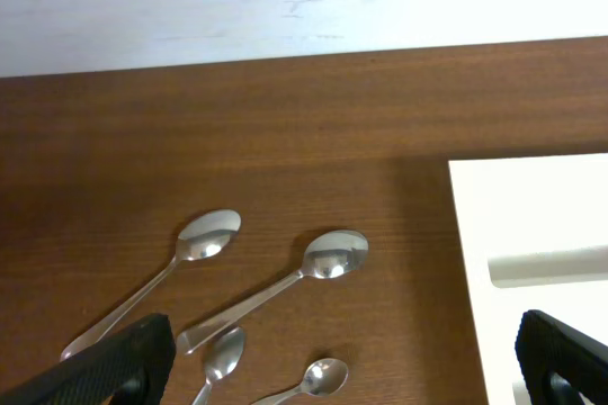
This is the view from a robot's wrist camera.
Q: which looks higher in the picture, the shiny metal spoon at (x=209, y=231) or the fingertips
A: The shiny metal spoon at (x=209, y=231).
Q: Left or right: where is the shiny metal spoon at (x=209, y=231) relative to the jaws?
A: Left.
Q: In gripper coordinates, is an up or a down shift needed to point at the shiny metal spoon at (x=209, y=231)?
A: Down.
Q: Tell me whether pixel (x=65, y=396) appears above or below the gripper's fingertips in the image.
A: Below.
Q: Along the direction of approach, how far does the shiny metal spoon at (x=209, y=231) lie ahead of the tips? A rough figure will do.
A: 9 inches.
